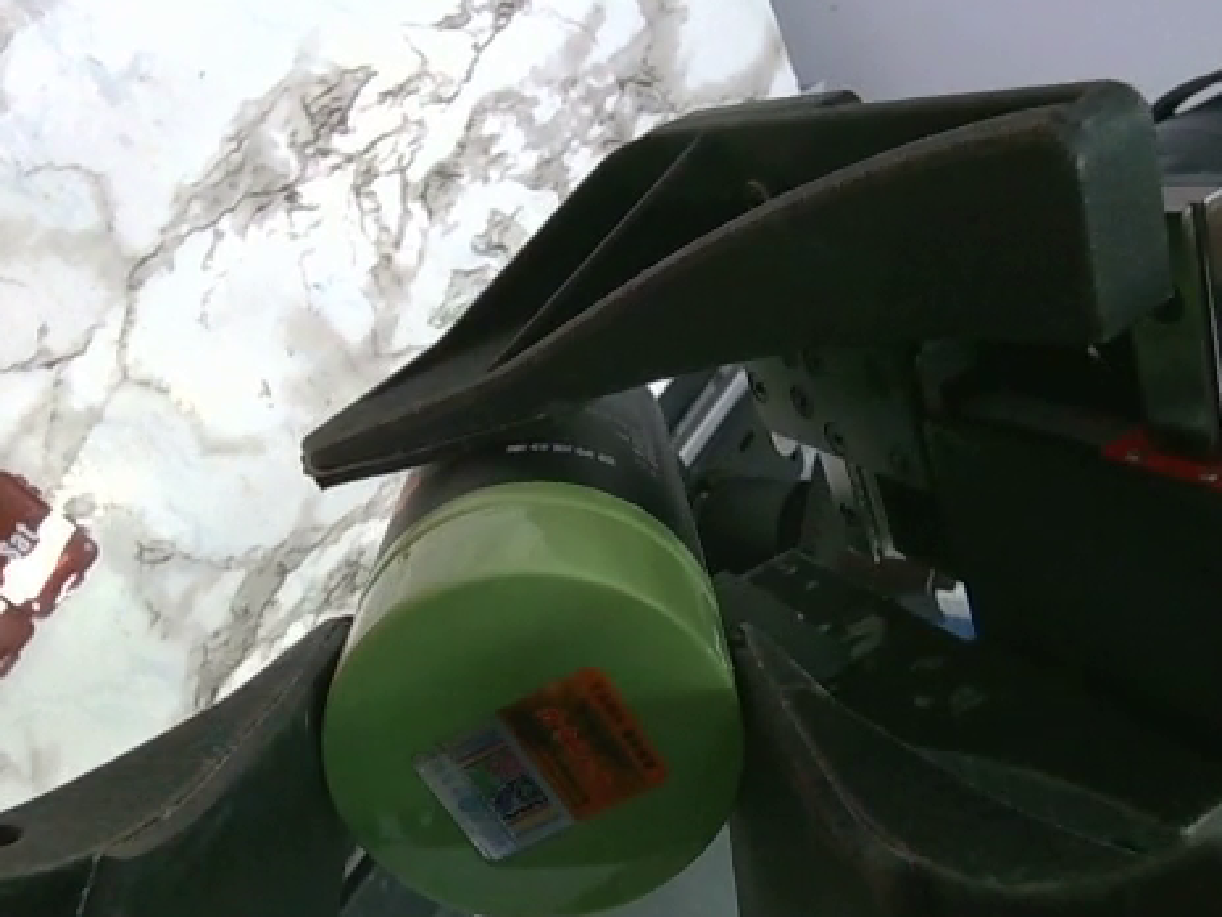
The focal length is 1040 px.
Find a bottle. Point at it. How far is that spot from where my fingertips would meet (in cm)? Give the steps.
Where the fingertips would meet: pixel (542, 641), depth: about 14.9 cm
Bottle: pixel (535, 723), depth: about 11.6 cm
Ahead = object depth - fingertip depth = 11.6 - 14.9 = -3.3 cm
Right of the fingertips: about 0.1 cm
Down from the fingertips: about 0.5 cm
Distance = sqrt(ahead^2 + right^2 + down^2) = sqrt((-3.3)^2 + 0.1^2 + 0.5^2) = 3.3 cm
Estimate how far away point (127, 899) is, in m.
0.072
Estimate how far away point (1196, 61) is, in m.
0.552
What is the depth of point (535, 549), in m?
0.113
